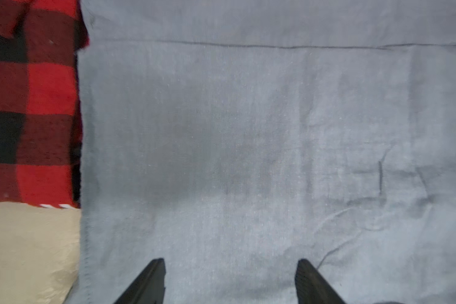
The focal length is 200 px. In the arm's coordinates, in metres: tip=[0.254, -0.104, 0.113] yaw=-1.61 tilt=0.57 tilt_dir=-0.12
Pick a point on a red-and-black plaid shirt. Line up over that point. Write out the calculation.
Red-and-black plaid shirt: pixel (1, 104)
Where the gripper would land: (221, 227)
Error right in the image ≈ -0.173 m
Error up in the image ≈ 0.095 m
Image right, in the arm's axes = (cos(yaw), sin(yaw)) = (cos(-1.61), sin(-1.61)) = (-0.039, -0.999)
Image up, in the arm's axes = (-sin(yaw), cos(yaw)) = (0.999, -0.039)
Move = error right · image right + error up · image up = -0.173 · (-0.039, -0.999) + 0.095 · (0.999, -0.039) = (0.102, 0.169) m
New position = tip + move = (0.254, -0.104) + (0.102, 0.169) = (0.356, 0.065) m
Length of the move = √(0.102² + 0.169²) = 0.197 m
Lined up before the move (within 0.02 m)? 0.197 ≥ 0.02, so no
